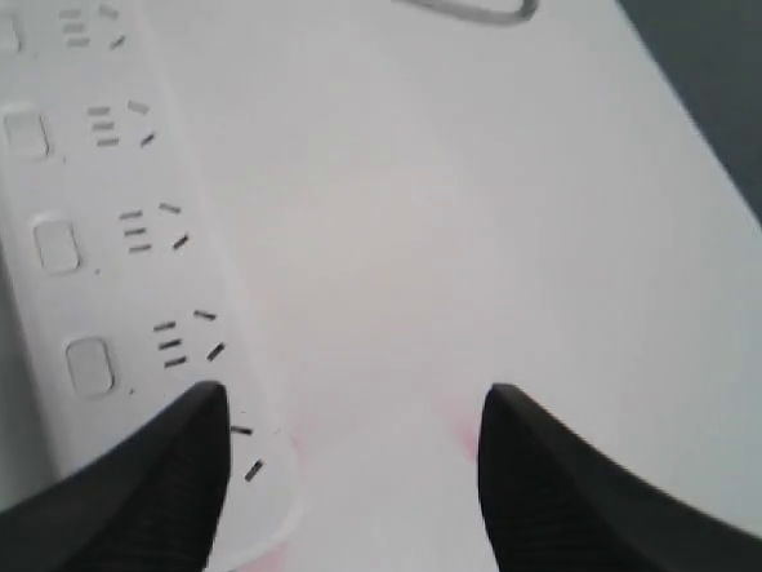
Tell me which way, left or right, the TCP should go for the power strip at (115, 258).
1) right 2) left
2

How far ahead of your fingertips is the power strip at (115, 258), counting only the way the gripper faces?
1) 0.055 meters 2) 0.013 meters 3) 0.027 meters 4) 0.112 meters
4

